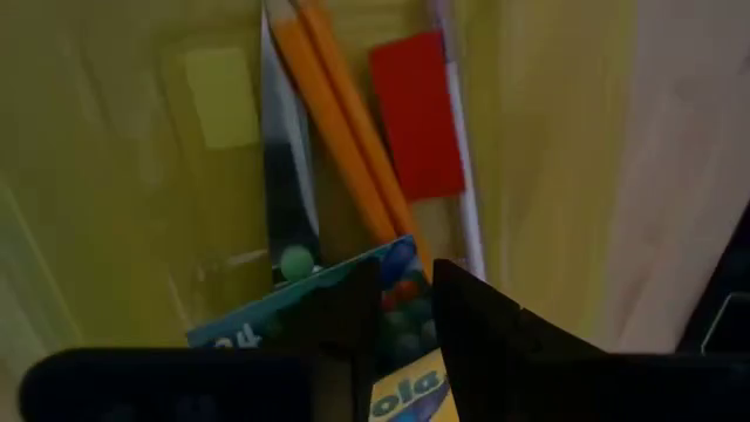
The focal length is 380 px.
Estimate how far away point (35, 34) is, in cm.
8.3
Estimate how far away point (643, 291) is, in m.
0.191
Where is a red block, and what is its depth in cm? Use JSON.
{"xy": [407, 62], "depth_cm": 10.0}
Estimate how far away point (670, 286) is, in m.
0.199
